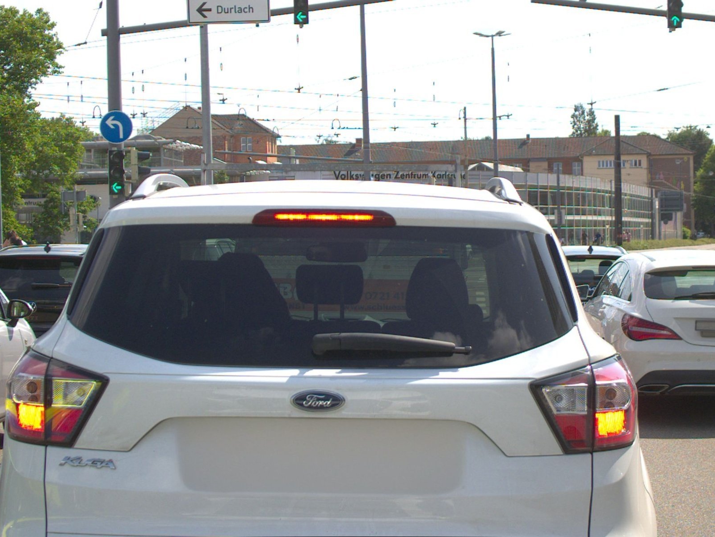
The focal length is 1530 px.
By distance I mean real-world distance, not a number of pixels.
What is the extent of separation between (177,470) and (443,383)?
0.66 meters

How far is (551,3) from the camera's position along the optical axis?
2813 cm

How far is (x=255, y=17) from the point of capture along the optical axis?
27.8 metres

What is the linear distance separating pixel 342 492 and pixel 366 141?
69.1m

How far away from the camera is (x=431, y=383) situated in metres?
3.62

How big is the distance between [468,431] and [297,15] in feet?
81.4

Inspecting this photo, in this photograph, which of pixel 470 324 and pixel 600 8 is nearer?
pixel 470 324

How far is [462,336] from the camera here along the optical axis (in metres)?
3.80

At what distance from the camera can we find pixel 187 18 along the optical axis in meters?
27.6

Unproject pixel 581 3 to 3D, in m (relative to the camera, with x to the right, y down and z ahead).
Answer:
(4.11, -4.83, 28.16)

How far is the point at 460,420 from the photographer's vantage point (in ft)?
11.6

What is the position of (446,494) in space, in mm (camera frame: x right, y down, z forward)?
(205, 518, 3535)

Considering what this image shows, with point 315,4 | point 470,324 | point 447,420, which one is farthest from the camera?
point 315,4

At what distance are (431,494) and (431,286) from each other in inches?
19.3

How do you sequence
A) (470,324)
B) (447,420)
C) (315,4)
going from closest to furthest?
(447,420) < (470,324) < (315,4)

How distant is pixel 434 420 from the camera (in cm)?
354

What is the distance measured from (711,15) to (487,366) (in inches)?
1021

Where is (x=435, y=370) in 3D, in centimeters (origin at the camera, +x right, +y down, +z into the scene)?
(18, 23, 354)

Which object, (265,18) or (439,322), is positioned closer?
(439,322)

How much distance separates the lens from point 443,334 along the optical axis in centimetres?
360

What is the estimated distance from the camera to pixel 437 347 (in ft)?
11.8

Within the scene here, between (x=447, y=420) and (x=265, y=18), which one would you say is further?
(x=265, y=18)

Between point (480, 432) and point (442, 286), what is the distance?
0.35 m
